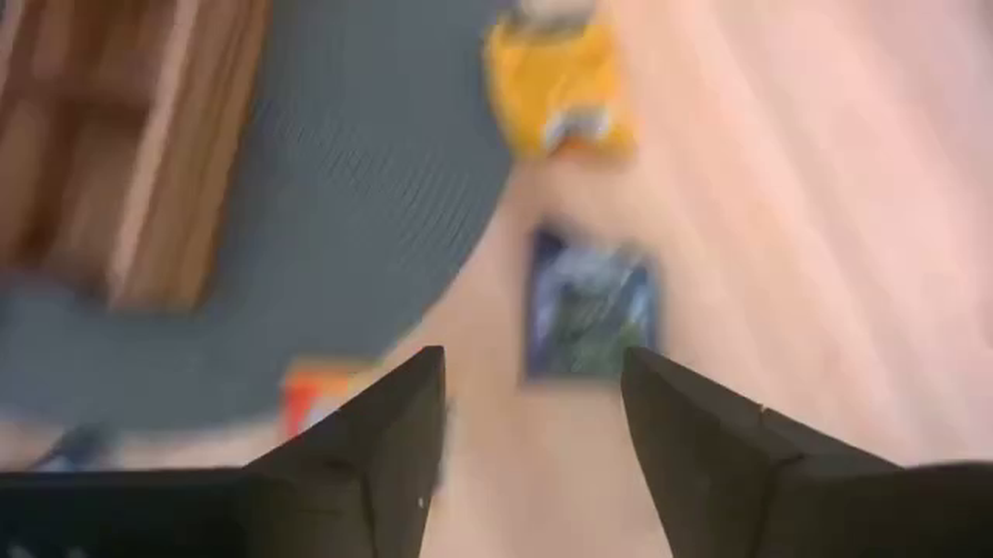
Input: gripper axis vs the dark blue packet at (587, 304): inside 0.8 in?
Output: no
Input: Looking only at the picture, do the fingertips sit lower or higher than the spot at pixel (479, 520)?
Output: higher
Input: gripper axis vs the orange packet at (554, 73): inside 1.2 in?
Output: no
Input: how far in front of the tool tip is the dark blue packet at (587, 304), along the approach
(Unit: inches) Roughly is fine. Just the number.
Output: 5
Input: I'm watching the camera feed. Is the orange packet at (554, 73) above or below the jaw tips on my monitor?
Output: above
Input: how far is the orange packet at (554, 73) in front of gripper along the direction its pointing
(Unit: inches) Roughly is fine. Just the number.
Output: 6
